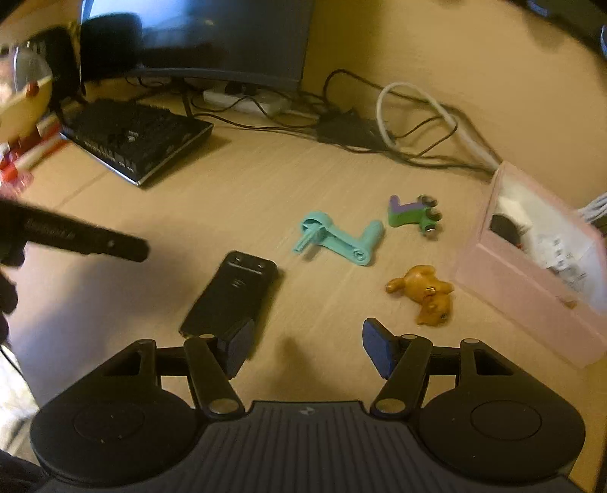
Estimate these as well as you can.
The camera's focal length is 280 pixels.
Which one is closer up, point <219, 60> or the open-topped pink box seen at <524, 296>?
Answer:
open-topped pink box seen at <524, 296>
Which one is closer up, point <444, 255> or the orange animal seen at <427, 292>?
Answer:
orange animal seen at <427, 292>
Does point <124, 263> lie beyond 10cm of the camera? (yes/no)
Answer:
yes
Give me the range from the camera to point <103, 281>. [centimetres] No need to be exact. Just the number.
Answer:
20
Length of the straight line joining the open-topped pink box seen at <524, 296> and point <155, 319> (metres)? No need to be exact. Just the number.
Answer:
0.32
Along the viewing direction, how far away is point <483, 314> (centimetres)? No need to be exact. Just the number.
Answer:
24
